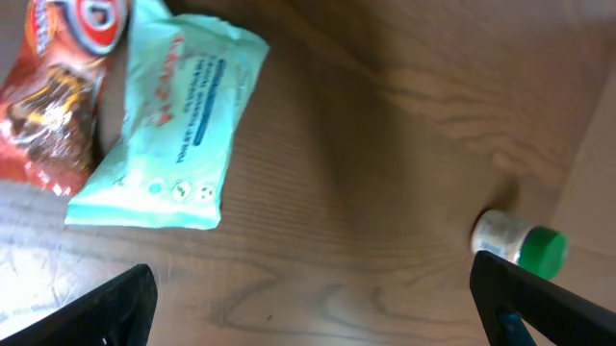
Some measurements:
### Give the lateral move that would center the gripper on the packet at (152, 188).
Left by 8.0 cm.

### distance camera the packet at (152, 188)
16.3 cm.

